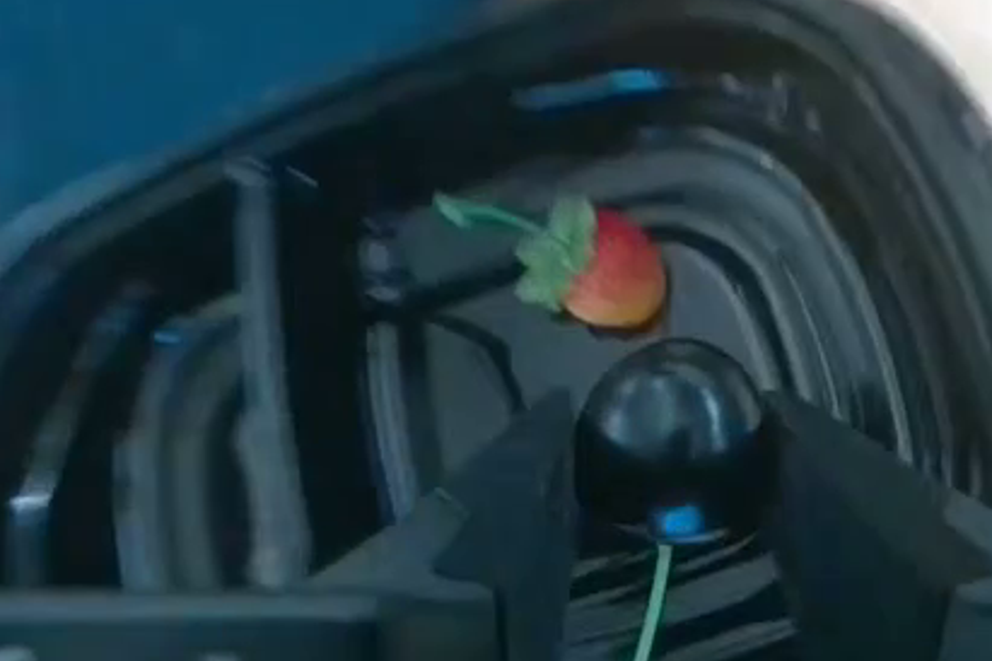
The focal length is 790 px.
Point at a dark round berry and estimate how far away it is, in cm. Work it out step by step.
Pixel: (667, 442)
Edges: (674, 338), (674, 543)
Size in the image = 543 - 338 = 205 px
Real size ≈ 2.5 cm
Depth = focal length · real size / size in the image = 790 · 2.5 / 205 = 9.6 cm
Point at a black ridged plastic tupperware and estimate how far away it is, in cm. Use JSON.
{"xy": [896, 305], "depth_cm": 14.9}
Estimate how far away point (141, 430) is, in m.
0.197
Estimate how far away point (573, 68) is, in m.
0.156
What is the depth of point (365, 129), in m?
0.163
